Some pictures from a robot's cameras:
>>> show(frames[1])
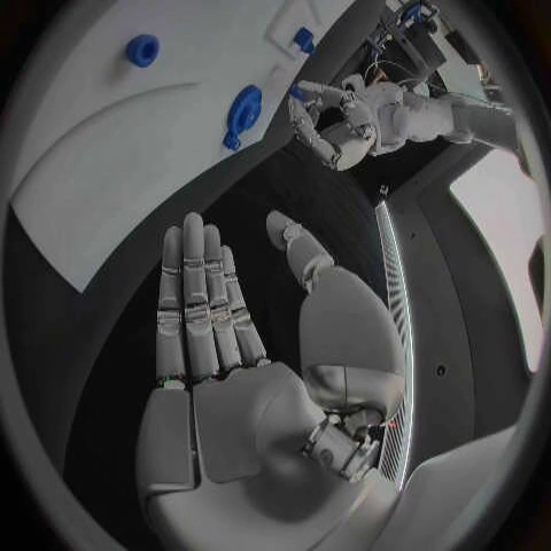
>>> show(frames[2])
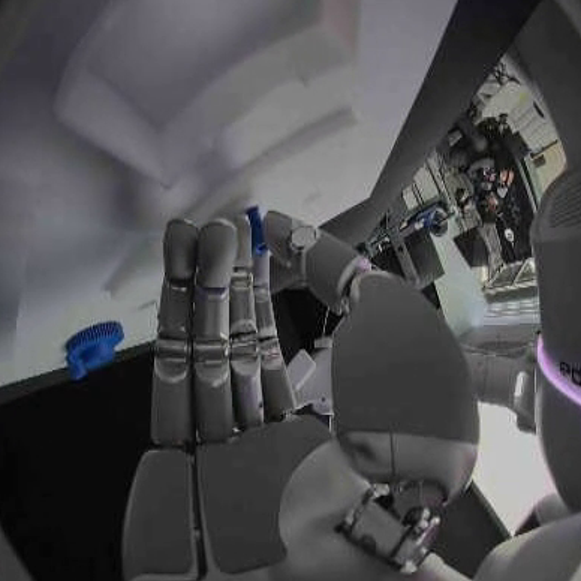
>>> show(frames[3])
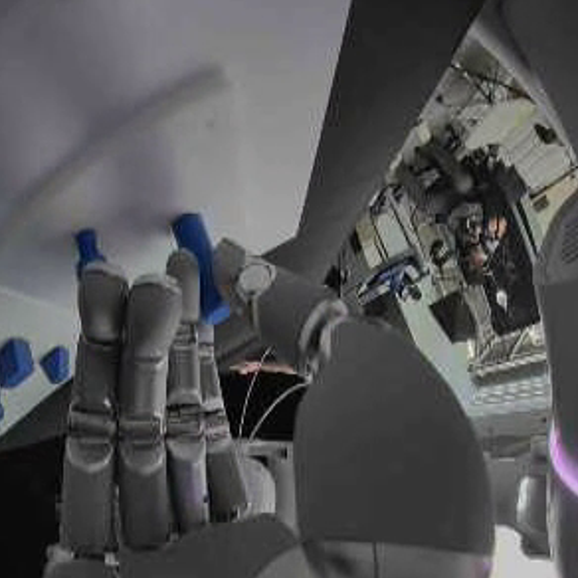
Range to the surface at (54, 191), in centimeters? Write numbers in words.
seven centimetres
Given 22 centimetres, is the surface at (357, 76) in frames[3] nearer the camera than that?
yes
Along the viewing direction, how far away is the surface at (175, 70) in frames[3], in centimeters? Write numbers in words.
seven centimetres
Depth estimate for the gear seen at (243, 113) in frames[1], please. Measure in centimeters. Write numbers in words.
sixteen centimetres
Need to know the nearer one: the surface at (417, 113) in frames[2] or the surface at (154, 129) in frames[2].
the surface at (154, 129) in frames[2]
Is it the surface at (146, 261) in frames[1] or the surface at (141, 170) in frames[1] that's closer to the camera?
the surface at (141, 170) in frames[1]
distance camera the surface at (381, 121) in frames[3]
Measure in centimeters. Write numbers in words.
sixteen centimetres
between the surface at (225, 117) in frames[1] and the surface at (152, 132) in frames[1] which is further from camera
the surface at (225, 117) in frames[1]
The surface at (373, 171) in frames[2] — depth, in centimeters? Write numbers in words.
seventeen centimetres
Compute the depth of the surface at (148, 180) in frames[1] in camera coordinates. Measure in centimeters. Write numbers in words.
eleven centimetres
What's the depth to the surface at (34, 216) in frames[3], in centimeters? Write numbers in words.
seven centimetres
